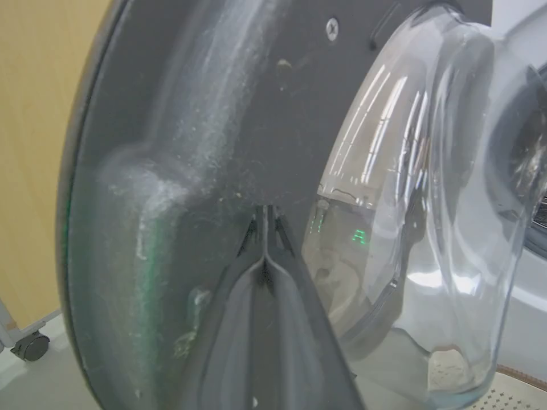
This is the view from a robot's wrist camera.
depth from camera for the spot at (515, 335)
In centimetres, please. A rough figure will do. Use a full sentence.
Seen from the camera, the spot at (515, 335) lies at a depth of 47 cm.
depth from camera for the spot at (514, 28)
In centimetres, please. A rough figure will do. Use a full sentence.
Seen from the camera, the spot at (514, 28) lies at a depth of 32 cm.
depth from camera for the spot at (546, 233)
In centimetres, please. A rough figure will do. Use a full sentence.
Seen from the camera, the spot at (546, 233) lies at a depth of 41 cm.
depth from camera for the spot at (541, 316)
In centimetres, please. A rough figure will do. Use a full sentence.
Seen from the camera, the spot at (541, 316) lies at a depth of 44 cm.
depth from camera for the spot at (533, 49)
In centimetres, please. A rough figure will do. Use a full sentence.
Seen from the camera, the spot at (533, 49) lies at a depth of 33 cm.
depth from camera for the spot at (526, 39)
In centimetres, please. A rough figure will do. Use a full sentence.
Seen from the camera, the spot at (526, 39) lies at a depth of 33 cm.
